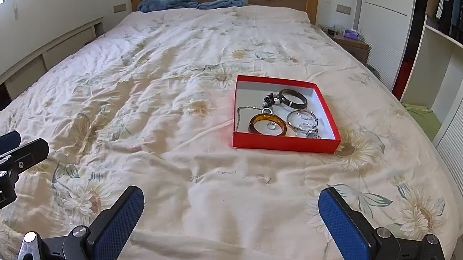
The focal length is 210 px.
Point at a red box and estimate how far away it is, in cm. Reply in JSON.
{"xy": [251, 88], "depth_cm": 51.7}
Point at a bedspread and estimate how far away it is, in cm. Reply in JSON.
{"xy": [230, 248], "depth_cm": 22.1}
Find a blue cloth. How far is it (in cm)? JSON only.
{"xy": [156, 3], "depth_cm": 137.0}
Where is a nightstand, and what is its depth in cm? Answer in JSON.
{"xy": [356, 48], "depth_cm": 154.3}
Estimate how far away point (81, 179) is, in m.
0.28
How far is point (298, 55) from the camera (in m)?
0.74
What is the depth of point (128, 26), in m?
1.32
